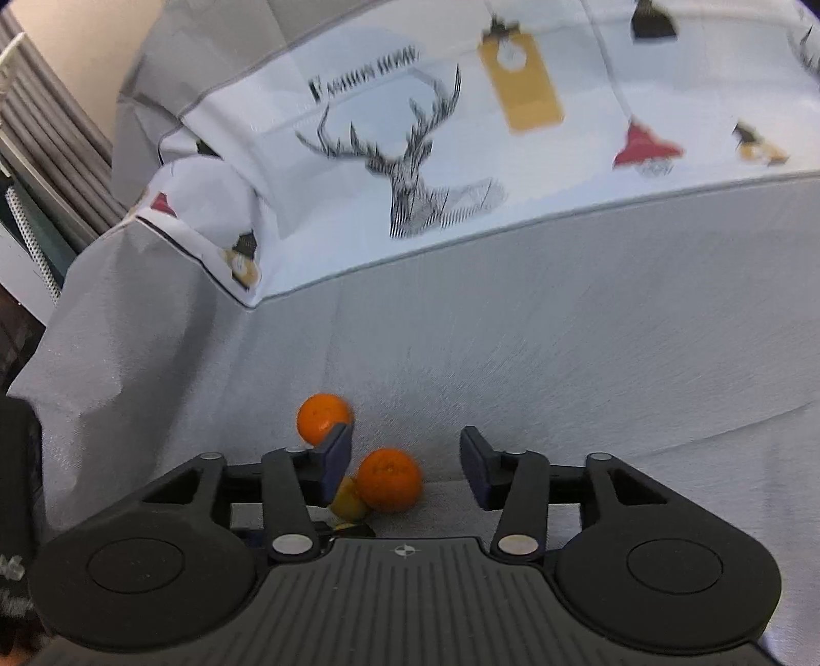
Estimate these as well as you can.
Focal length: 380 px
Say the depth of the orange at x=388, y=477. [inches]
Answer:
8.2in
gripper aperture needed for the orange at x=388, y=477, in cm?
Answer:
3.9cm
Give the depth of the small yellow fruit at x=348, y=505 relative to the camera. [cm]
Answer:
21.3cm
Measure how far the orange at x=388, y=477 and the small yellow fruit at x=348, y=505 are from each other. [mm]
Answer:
33mm
